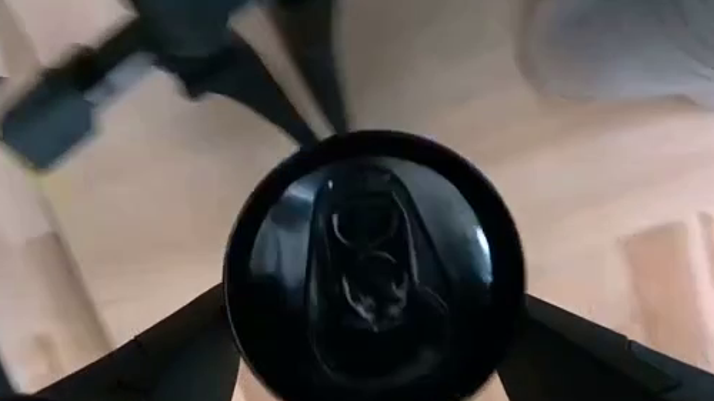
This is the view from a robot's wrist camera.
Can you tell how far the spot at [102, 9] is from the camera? Approximately 284 mm.
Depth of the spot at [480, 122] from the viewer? Approximately 234 mm.
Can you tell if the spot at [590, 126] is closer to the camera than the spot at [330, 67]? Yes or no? No.
